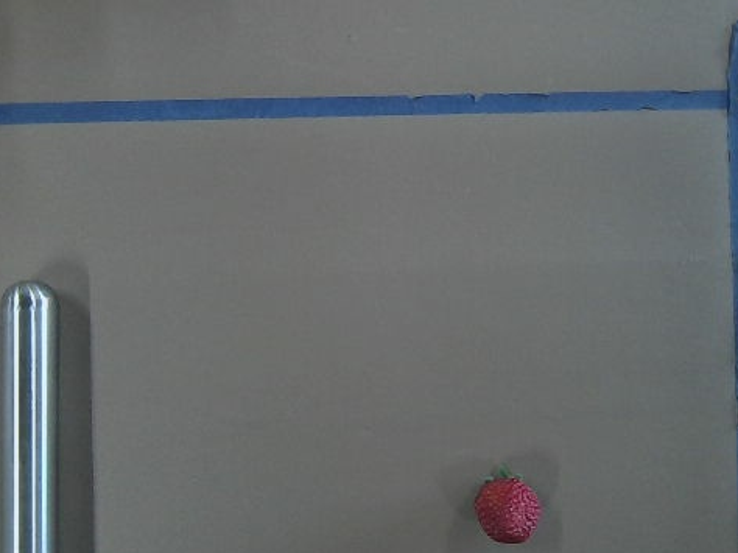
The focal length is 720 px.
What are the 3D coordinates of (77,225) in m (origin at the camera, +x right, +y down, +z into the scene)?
(-0.138, -0.024, 0.347)

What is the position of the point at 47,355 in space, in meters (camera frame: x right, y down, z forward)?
(-0.145, 0.036, 0.329)

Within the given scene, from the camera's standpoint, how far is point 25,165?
1.134 feet

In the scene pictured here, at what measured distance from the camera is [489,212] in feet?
1.175

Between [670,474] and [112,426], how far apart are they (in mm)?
277

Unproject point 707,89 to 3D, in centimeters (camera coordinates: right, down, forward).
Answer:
(17.1, -9.5, 36.5)

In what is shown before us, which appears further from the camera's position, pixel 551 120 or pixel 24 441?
pixel 551 120

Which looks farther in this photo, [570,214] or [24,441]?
[570,214]

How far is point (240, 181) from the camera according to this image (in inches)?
13.83

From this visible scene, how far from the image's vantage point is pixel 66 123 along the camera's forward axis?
1.139ft

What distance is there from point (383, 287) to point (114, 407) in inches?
5.54

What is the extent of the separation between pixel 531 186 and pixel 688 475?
6.63 inches

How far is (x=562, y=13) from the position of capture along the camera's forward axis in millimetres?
361

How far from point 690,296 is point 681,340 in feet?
0.074

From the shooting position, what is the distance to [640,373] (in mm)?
362

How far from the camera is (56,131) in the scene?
1.138ft

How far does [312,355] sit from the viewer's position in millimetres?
352

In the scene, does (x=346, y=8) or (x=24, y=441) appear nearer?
(x=24, y=441)

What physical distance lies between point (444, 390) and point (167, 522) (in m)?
0.148

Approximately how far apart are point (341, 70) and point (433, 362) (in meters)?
0.149

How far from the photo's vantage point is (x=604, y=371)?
361 millimetres
